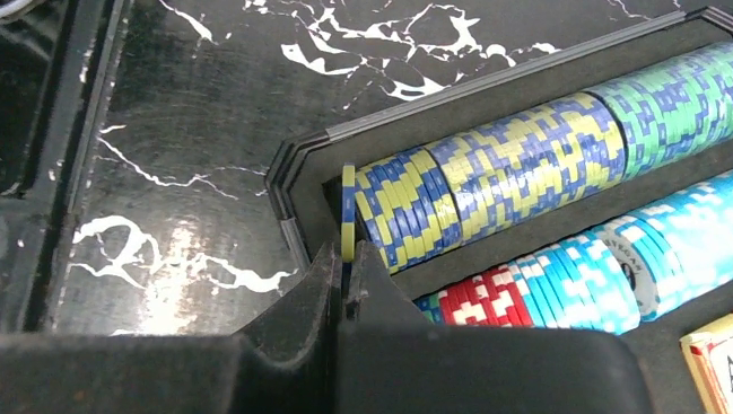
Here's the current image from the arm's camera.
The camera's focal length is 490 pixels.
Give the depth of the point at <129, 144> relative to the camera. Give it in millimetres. 216 mm
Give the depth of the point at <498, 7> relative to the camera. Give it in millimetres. 240 mm
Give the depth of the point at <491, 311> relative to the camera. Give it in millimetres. 165 mm
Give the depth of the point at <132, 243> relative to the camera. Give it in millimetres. 214 mm
